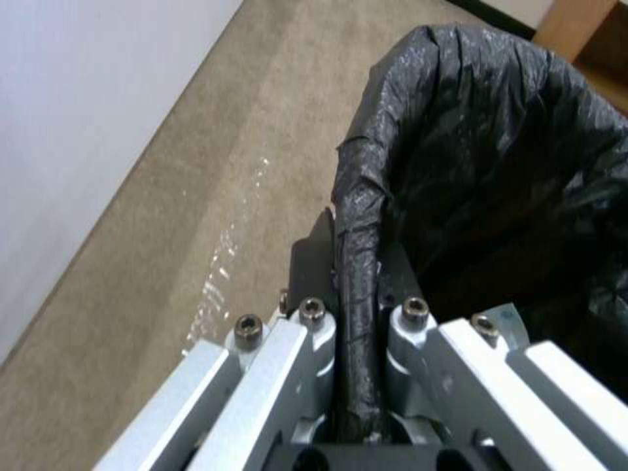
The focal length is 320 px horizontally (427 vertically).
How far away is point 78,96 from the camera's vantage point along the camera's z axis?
39.5 cm

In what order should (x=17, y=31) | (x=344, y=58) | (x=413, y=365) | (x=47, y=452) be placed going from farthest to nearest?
(x=344, y=58) → (x=47, y=452) → (x=17, y=31) → (x=413, y=365)

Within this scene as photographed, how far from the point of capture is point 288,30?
0.94m

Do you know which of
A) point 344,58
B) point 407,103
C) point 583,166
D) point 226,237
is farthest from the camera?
point 344,58

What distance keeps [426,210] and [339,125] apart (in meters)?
0.65

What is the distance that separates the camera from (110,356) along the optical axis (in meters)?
0.43

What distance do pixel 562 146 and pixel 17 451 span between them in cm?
56.1

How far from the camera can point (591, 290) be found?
196mm

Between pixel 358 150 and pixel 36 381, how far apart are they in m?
0.50

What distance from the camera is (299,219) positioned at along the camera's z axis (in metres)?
0.63

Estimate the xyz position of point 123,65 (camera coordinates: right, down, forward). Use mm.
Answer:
(-282, -186, 467)

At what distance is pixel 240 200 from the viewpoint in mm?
614

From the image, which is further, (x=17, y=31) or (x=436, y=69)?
(x=17, y=31)

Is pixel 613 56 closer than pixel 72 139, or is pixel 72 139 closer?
pixel 72 139

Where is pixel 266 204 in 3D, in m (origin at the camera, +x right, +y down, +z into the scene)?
(-0.095, -0.044, 0.626)

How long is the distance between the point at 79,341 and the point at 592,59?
5.810ft

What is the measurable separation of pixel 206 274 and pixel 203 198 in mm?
122

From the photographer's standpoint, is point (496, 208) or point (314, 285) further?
point (496, 208)

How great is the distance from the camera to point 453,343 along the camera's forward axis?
0.07 m

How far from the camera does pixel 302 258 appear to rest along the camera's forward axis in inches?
4.41

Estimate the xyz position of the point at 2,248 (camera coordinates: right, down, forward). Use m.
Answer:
(-0.340, 0.012, 0.344)

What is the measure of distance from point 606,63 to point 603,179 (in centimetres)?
155.6

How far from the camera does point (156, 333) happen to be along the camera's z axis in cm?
46.3
